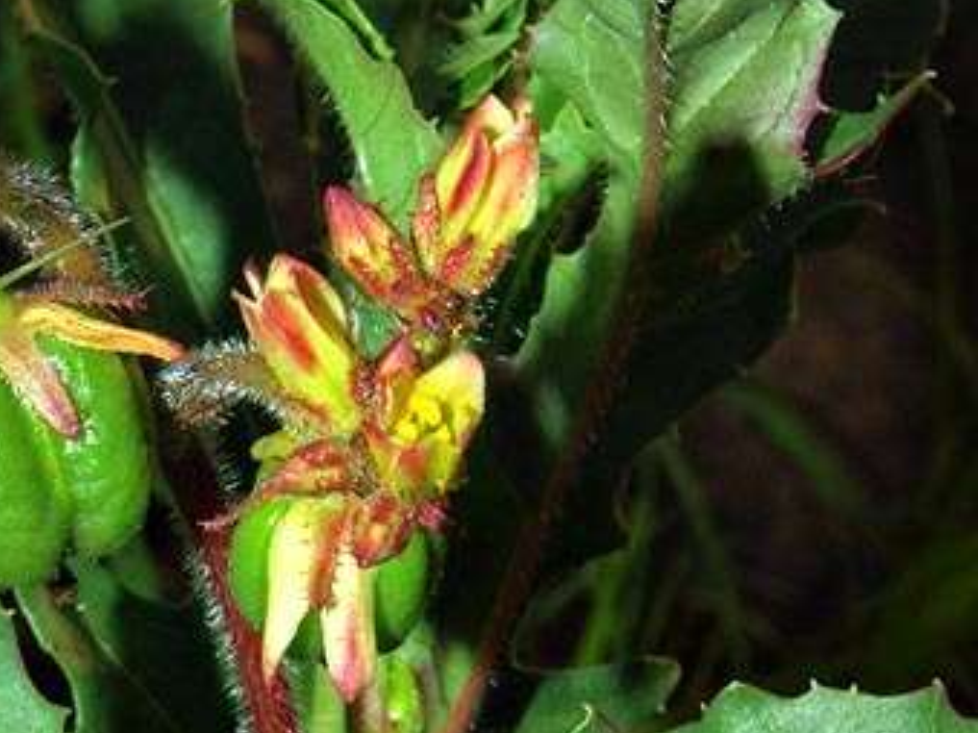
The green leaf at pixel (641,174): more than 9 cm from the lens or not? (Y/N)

Y

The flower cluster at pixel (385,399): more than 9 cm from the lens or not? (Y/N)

Y

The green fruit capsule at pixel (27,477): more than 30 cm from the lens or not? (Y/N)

N

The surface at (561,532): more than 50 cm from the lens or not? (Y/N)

N

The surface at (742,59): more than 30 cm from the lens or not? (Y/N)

N

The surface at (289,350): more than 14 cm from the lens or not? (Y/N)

Y

